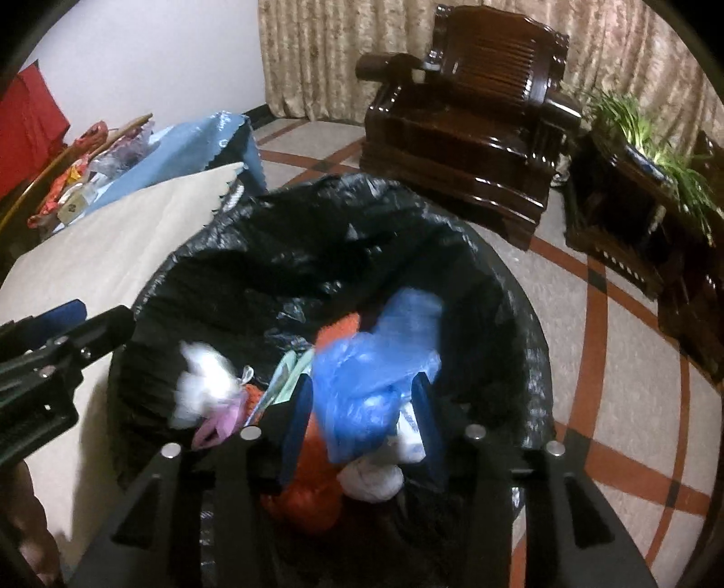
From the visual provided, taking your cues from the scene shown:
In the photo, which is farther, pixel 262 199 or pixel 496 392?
pixel 262 199

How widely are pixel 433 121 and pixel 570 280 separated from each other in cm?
80.1

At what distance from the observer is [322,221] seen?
0.25 m

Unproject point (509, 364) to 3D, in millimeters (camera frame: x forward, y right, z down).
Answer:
(155, 92, 35)

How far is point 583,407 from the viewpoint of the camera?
23.11 inches

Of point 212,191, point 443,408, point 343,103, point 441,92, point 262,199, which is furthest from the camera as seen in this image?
point 343,103

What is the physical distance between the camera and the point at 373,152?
40.98 inches

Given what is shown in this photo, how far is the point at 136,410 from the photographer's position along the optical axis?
0.16 m

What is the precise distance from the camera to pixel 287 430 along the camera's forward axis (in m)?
0.08

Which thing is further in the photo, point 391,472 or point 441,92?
point 441,92

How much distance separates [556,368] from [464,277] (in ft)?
2.31

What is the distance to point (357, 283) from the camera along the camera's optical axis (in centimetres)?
27.8

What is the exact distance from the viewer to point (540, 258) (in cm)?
91.8

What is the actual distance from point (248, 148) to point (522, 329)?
109.0 cm

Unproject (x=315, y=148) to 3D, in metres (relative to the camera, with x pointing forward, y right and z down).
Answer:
(1.496, -0.294, -0.985)

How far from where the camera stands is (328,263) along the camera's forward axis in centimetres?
28.3

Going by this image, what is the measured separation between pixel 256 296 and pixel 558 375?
2.636 feet

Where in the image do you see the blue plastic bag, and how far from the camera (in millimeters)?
(375,370), 168 millimeters
